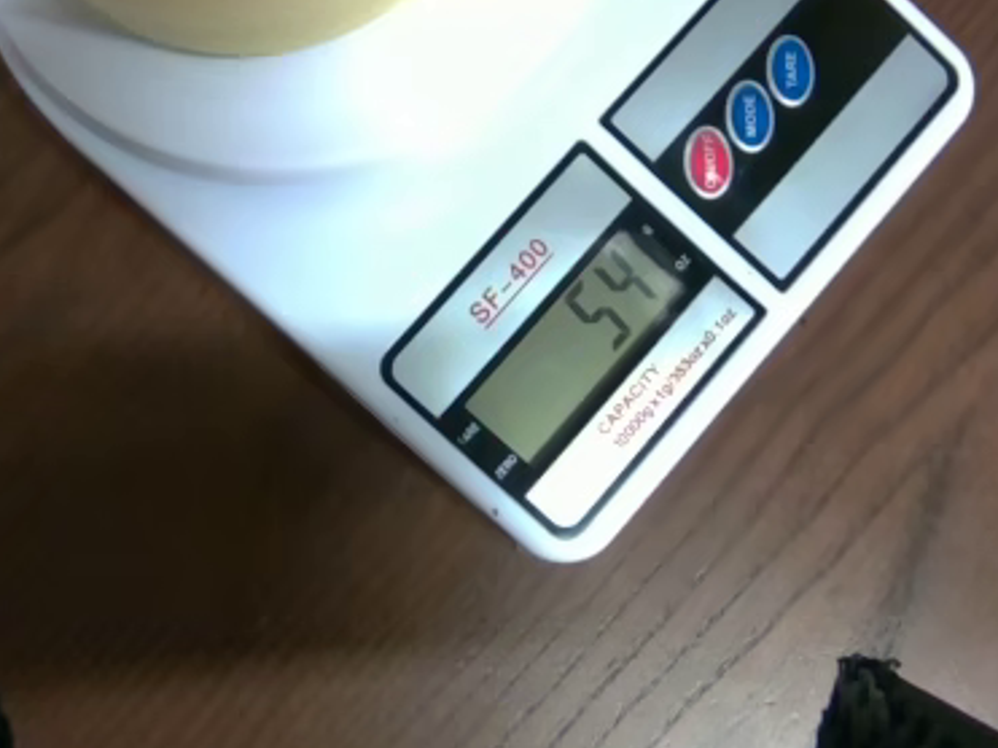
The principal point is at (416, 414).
The camera defines the axes x forward, y right, z up. What's the position of the display relative to it in inches?
[7.4, 1.7, 1.0]
